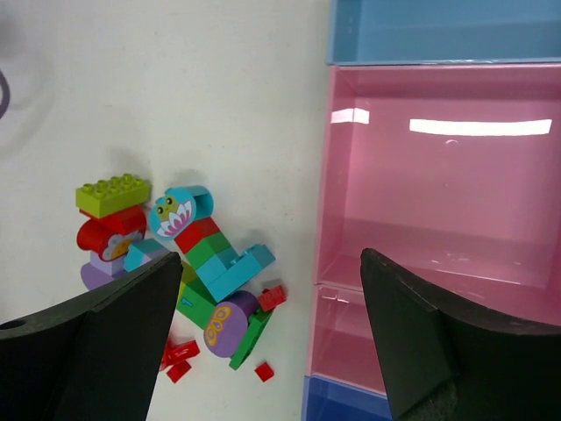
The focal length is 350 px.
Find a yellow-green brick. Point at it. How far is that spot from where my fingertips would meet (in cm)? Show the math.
Where the fingertips would meet: pixel (270, 257), depth ≈ 14.9 cm
Yellow-green brick: pixel (100, 199), depth ≈ 32.0 cm
Ahead = object depth - fingertip depth = 32.0 - 14.9 = 17.1 cm
Right of the fingertips ≈ -16.4 cm
Down from the fingertips ≈ -3.2 cm
Distance = sqrt(ahead^2 + right^2 + down^2) = sqrt(17.1^2 + (-16.4)^2 + (-3.2)^2) = 23.9 cm
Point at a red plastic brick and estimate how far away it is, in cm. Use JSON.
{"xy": [180, 368], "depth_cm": 39.1}
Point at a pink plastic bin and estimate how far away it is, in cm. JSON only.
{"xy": [441, 180], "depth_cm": 27.3}
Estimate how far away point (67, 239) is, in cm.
44.6
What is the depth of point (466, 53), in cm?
25.4
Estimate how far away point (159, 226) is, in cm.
34.7
